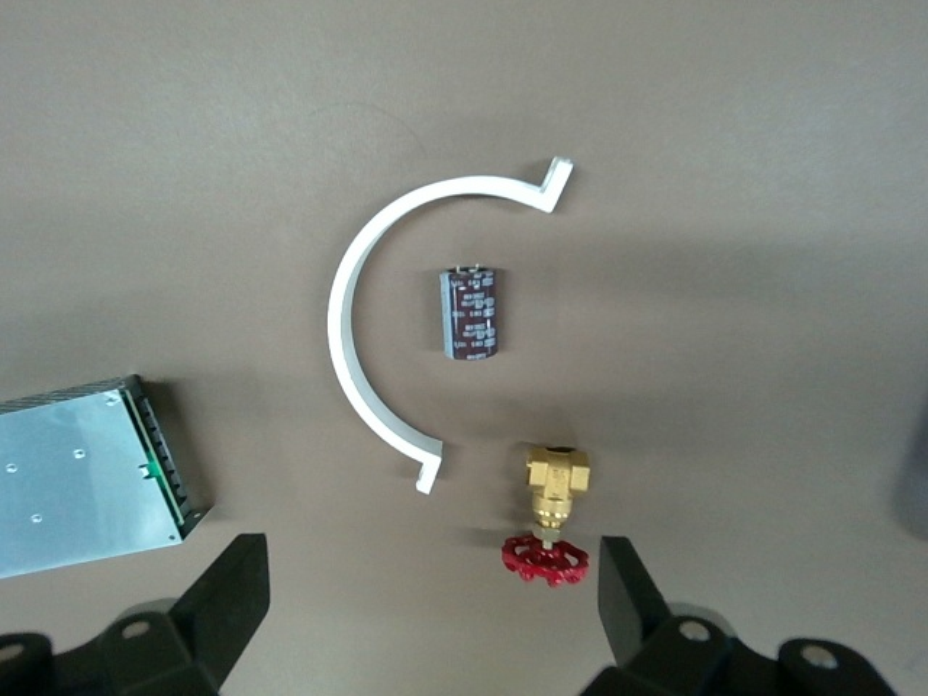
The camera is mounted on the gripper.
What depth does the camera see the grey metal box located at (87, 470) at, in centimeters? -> approximately 31.2 centimeters
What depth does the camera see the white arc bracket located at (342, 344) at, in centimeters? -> approximately 30.6 centimeters
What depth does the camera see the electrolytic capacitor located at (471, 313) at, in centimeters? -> approximately 29.2 centimeters
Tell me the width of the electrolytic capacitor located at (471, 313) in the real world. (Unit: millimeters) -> approximately 28 millimeters
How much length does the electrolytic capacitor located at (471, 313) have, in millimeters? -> approximately 49 millimeters
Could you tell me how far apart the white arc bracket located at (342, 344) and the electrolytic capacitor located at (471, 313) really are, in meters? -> approximately 0.073 meters
